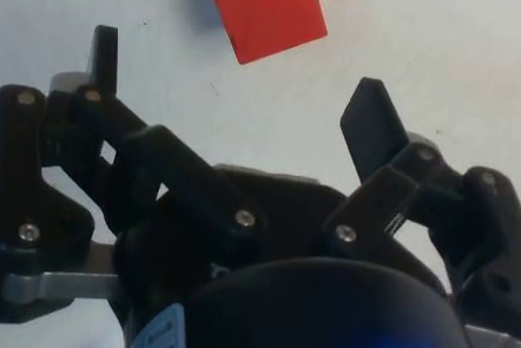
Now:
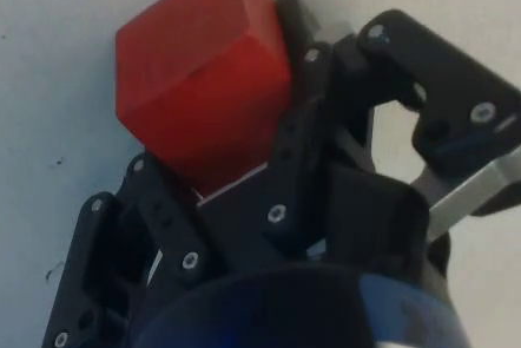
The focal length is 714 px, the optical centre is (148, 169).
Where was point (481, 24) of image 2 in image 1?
[425, 9]
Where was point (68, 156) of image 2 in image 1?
[153, 21]
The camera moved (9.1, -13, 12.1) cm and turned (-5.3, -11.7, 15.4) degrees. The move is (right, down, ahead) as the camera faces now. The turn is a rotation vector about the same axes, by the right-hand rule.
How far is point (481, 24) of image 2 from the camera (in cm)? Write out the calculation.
Same point in image 1: (425, 9)
Lens distortion: small
With the camera's turn undone = (425, 9) rotated by (5.3, 11.7, -15.4) degrees = (548, -182)
Parallax in y = -182 - 24 = -206 px
Pixels from centre = -182 - 169 = -351 px
Depth = (focal length · move down - pixels from centre · move ahead) / parallax = (714 · (-13) - (-351) · 12.1) / (-206) = (-9282 - (-4247.1)) / (-206) = -5034.9 / (-206) = 24.4 cm
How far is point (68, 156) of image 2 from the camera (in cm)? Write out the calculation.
Same point in image 1: (153, 21)
Lens distortion: small
With the camera's turn undone = (153, 21) rotated by (5.3, 11.7, -15.4) degrees = (250, -68)
Parallax in y = -68 - 156 = -224 px
Pixels from centre = -68 - 169 = -237 px
Depth = (focal length · move down - pixels from centre · move ahead) / parallax = (714 · (-13) - (-237) · 12.1) / (-224) = (-9282 - (-2867.7)) / (-224) = -6414.3 / (-224) = 28.6 cm
